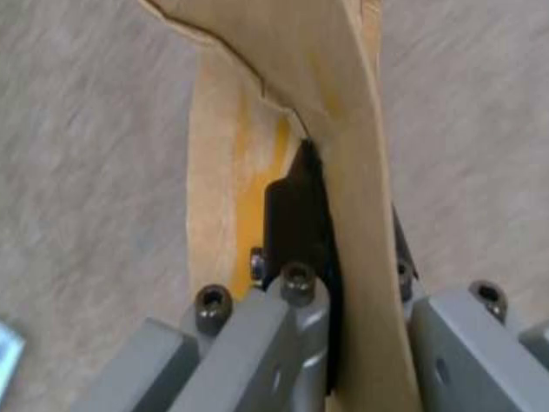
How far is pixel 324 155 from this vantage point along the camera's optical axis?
12.0 centimetres

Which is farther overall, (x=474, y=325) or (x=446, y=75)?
(x=446, y=75)

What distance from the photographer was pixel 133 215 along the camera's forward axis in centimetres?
18.4

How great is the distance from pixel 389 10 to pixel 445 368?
145mm

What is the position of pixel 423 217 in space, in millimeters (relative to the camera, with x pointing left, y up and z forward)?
(-65, -4, 184)

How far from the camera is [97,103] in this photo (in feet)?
0.617

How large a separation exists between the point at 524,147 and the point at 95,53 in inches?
7.72

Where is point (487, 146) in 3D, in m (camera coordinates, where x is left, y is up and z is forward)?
(-0.096, 0.020, 0.187)

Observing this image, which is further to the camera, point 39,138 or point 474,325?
point 39,138

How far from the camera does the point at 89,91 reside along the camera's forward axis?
0.618 ft

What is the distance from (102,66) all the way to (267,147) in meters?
0.094

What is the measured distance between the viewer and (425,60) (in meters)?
0.190

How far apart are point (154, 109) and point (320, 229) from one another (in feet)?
0.349

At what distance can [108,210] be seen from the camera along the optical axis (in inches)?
7.23

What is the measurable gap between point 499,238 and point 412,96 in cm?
6.0

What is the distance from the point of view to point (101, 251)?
18.2 centimetres

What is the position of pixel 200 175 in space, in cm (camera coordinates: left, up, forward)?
(2.7, 0.9, 15.7)

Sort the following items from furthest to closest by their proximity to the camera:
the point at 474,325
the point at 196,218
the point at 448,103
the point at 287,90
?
the point at 448,103
the point at 196,218
the point at 287,90
the point at 474,325

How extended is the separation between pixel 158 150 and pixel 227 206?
5.1cm

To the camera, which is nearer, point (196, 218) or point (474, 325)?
point (474, 325)

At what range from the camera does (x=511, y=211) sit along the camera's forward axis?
184 mm

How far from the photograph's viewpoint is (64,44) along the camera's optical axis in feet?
0.625

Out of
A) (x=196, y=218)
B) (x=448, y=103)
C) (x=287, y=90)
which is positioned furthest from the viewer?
(x=448, y=103)
